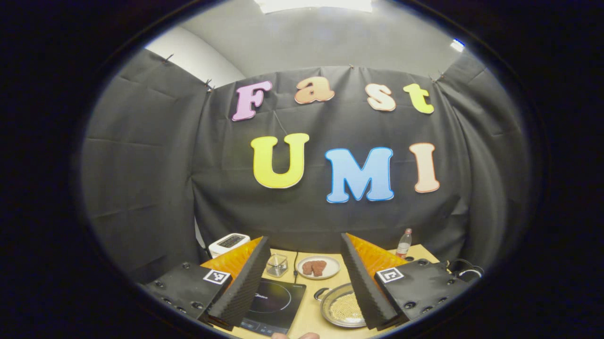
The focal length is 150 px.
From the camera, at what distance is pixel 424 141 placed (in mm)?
685

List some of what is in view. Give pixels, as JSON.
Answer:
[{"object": "pot", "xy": [342, 308]}, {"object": "cooktop", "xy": [271, 303]}]

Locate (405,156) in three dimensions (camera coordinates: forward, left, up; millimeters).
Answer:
(702, -579, 100)

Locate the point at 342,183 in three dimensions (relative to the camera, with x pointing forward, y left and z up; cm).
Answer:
(74.8, -20.6, -6.8)

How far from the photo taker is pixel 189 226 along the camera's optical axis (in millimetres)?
775

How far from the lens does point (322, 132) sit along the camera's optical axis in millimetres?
813

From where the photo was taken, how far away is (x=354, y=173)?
0.742m

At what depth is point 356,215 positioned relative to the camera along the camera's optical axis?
72.4 centimetres

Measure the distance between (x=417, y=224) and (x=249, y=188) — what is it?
103.0cm

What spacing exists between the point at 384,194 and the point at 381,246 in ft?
1.161

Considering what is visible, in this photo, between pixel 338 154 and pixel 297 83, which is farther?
pixel 297 83

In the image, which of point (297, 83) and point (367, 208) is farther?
point (297, 83)

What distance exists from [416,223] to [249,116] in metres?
1.326

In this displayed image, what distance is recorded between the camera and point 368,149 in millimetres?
751

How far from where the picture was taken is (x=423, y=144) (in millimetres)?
680

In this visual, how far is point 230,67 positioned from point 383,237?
3.323 meters

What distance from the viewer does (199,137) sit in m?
0.952

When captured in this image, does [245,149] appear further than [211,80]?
No
